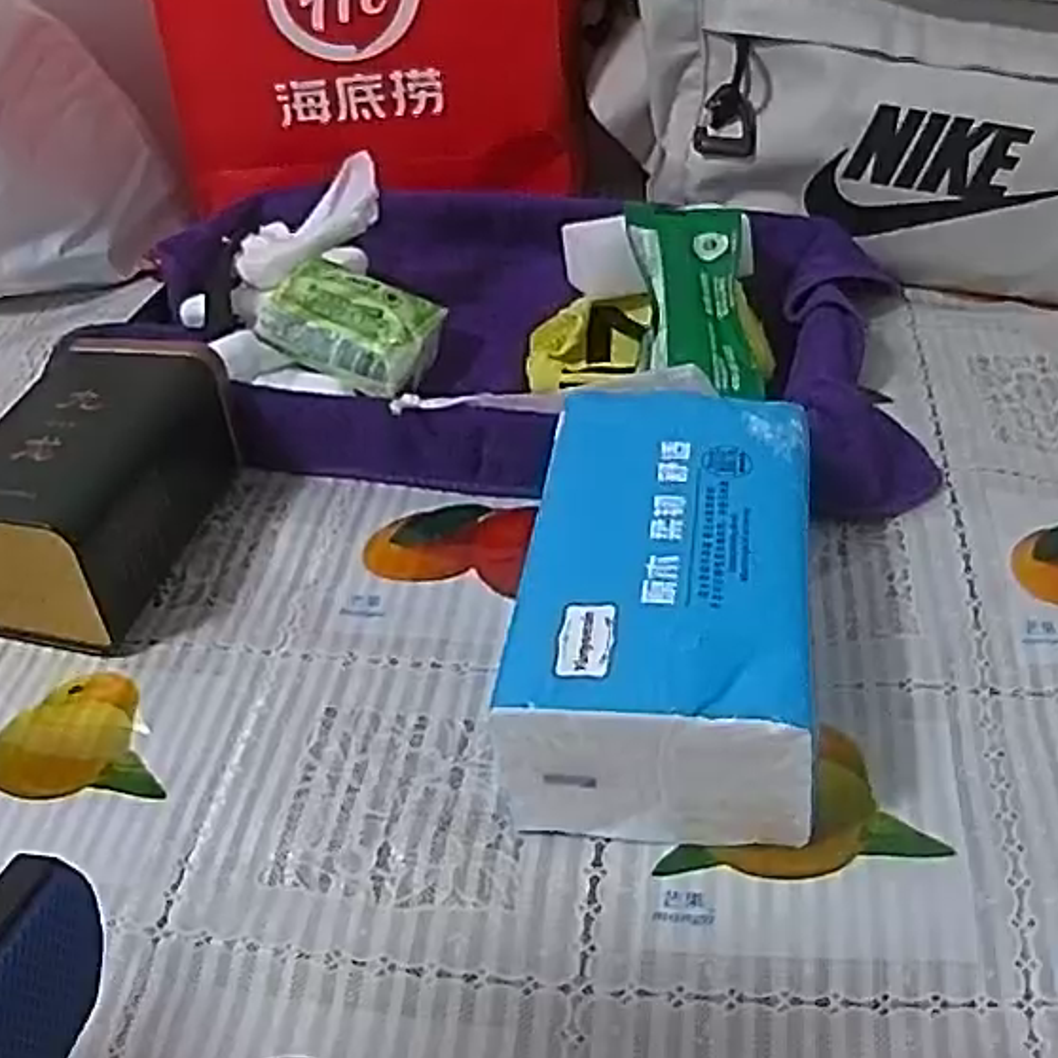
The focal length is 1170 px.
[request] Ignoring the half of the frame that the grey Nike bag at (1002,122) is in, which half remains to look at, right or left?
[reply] left
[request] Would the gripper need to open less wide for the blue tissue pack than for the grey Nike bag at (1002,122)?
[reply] yes
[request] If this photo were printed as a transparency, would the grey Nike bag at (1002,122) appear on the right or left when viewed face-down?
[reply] left
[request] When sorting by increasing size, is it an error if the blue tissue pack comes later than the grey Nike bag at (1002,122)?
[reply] yes
